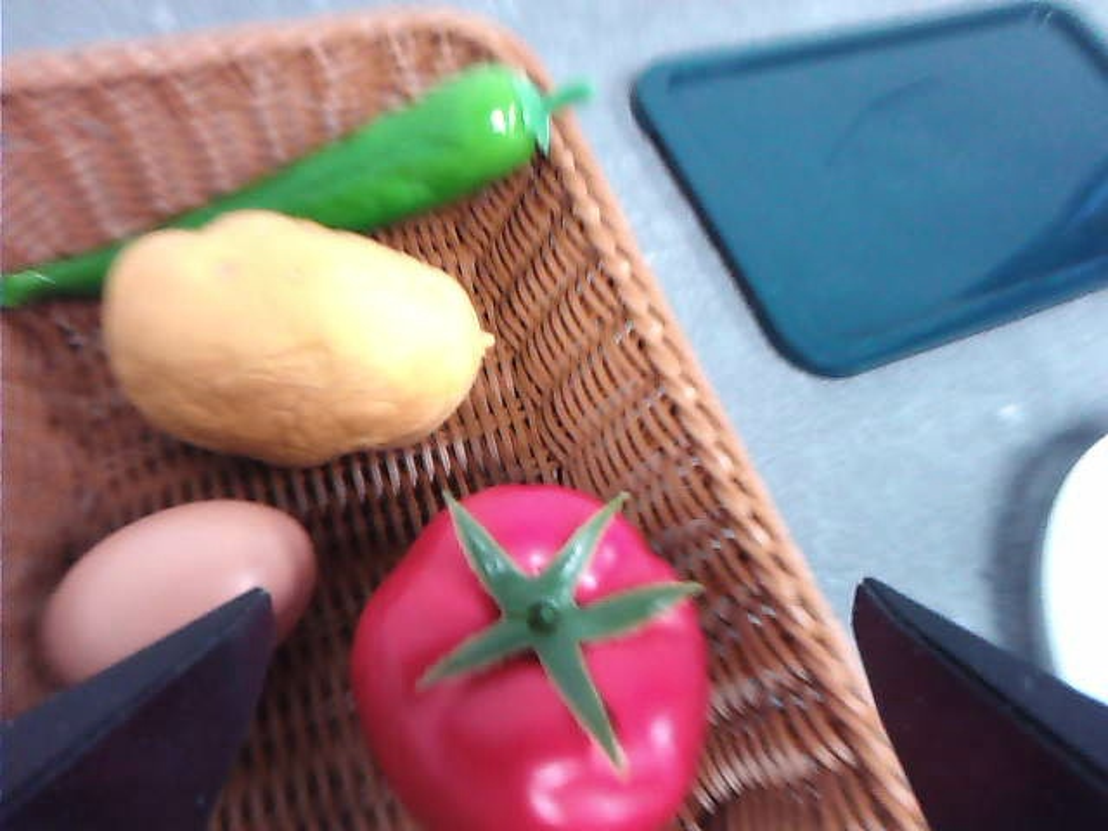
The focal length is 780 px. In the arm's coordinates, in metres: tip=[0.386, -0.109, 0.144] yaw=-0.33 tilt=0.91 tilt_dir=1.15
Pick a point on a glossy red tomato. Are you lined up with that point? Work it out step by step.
Glossy red tomato: at (532, 677)
Spot straight below the gripper: (553, 659)
Error right in the picture ≈ -0.004 m
Error up in the picture ≈ -0.003 m
Picture right, in the arm's axes = (cos(yaw), sin(yaw)) = (cos(-0.33), sin(-0.33)) = (0.946, -0.324)
Picture up, in the arm's axes = (-sin(yaw), cos(yaw)) = (0.324, 0.946)
Move = error right * picture right + error up * picture up = -0.004 * (0.946, -0.324) + (-0.003) * (0.324, 0.946) = (-0.005, -0.002) m
New position = tip + move = (0.386, -0.109) + (-0.005, -0.002) = (0.381, -0.111) m
Length of the move = sqrt((-0.005)^2 + (-0.002)^2) = 0.005 m
Lined up (within 0.02 m)? 0.005 < 0.02, so yes
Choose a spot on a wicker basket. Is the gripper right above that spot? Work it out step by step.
Wicker basket: at (624, 380)
Spot straight below the gripper: (553, 659)
Error right in the picture ≈ 0.022 m
Error up in the picture ≈ 0.085 m
Picture right, in the arm's axes = (cos(yaw), sin(yaw)) = (cos(-0.33), sin(-0.33)) = (0.946, -0.324)
Picture up, in the arm's axes = (-sin(yaw), cos(yaw)) = (0.324, 0.946)
Move = error right * picture right + error up * picture up = 0.022 * (0.946, -0.324) + 0.085 * (0.324, 0.946) = (0.048, 0.073) m
New position = tip + move = (0.386, -0.109) + (0.048, 0.073) = (0.434, -0.036) m
Length of the move = sqrt(0.048^2 + 0.073^2) = 0.087 m
Lined up (within 0.02 m)? 0.087 >= 0.02, so no
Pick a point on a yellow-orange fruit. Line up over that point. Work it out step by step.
Yellow-orange fruit: at (284, 338)
Spot straight below the gripper: (553, 659)
Error right in the picture ≈ -0.065 m
Error up in the picture ≈ 0.077 m
Picture right, in the arm's axes = (cos(yaw), sin(yaw)) = (cos(-0.33), sin(-0.33)) = (0.946, -0.324)
Picture up, in the arm's axes = (-sin(yaw), cos(yaw)) = (0.324, 0.946)
Move = error right * picture right + error up * picture up = -0.065 * (0.946, -0.324) + 0.077 * (0.324, 0.946) = (-0.037, 0.094) m
New position = tip + move = (0.386, -0.109) + (-0.037, 0.094) = (0.349, -0.015) m
Length of the move = sqrt((-0.037)^2 + 0.094^2) = 0.101 m
Lined up before the move (within 0.02 m)? 0.101 >= 0.02, so no
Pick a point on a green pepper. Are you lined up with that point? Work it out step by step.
Green pepper: at (348, 175)
Spot straight below the gripper: (553, 659)
Error right in the picture ≈ -0.061 m
Error up in the picture ≈ 0.147 m
Picture right, in the arm's axes = (cos(yaw), sin(yaw)) = (cos(-0.33), sin(-0.33)) = (0.946, -0.324)
Picture up, in the arm's axes = (-sin(yaw), cos(yaw)) = (0.324, 0.946)
Move = error right * picture right + error up * picture up = -0.061 * (0.946, -0.324) + 0.147 * (0.324, 0.946) = (-0.010, 0.159) m
New position = tip + move = (0.386, -0.109) + (-0.010, 0.159) = (0.376, 0.050) m
Length of the move = sqrt((-0.010)^2 + 0.159^2) = 0.159 m
Lined up (within 0.02 m)? 0.159 >= 0.02, so no
